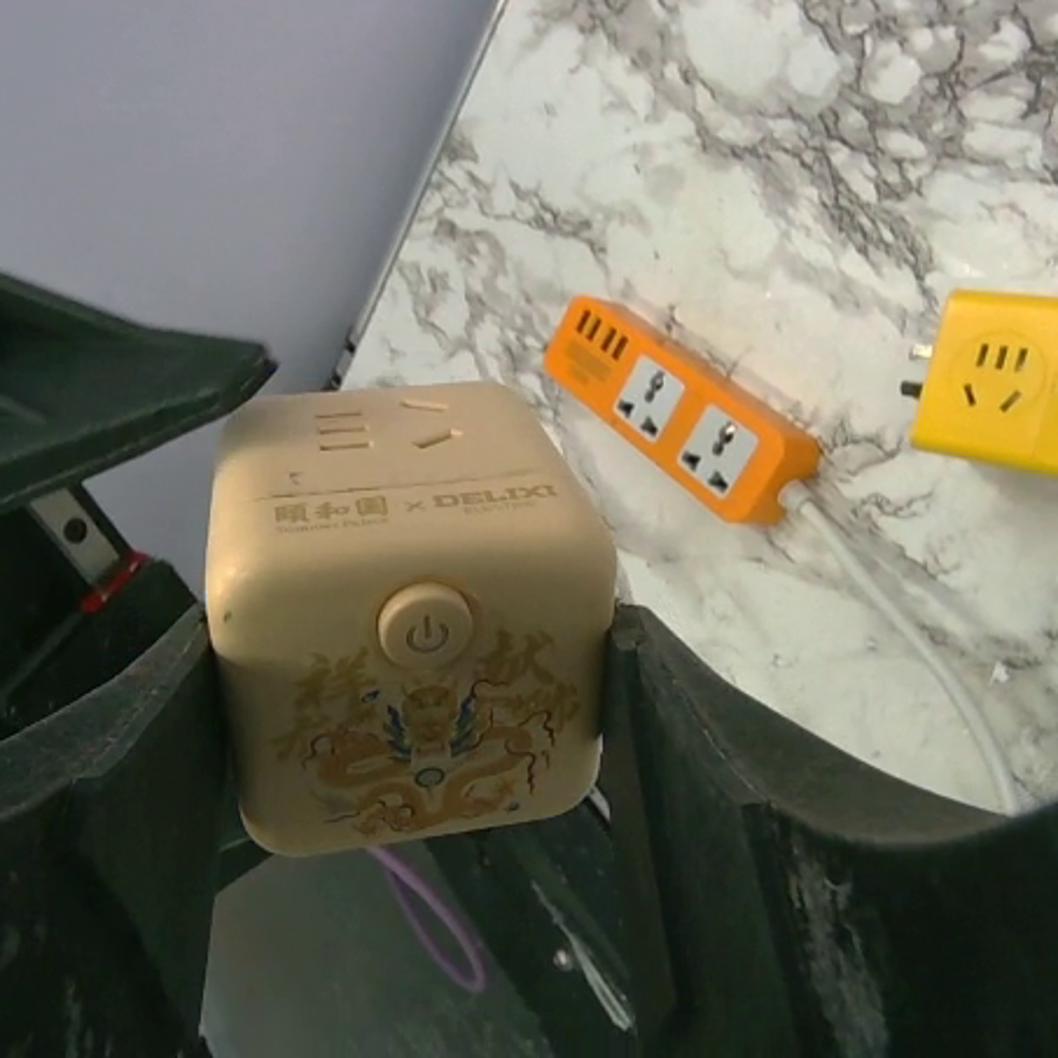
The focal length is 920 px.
Operator: If they were exactly equal in size, which would fill more of the frame: the orange power strip or the beige cube adapter at 409,566?
(a) the beige cube adapter (b) the orange power strip
Robot: (a) the beige cube adapter
Operator: If the yellow cube adapter at 1042,386 slides right in the image, does the sideways gap between it and the beige cube adapter at 409,566 get smaller?
(a) no (b) yes
Robot: (a) no
Operator: Would the yellow cube adapter at 1042,386 sit on the right once the photo is rotated through 180 degrees?
(a) no (b) yes
Robot: (a) no
Operator: Which direction, right or left, is a sideways-moving arm going if it passes over the beige cube adapter at 409,566 before the orange power strip?
(a) right (b) left
Robot: (a) right
Operator: If the beige cube adapter at 409,566 were moved to exactly where the yellow cube adapter at 1042,386 is, would it look bigger in the photo?
(a) no (b) yes
Robot: (a) no
Operator: If you cut the photo in half but wanted to keep the orange power strip, which half would you keep, left or right?
(a) left (b) right
Robot: (b) right
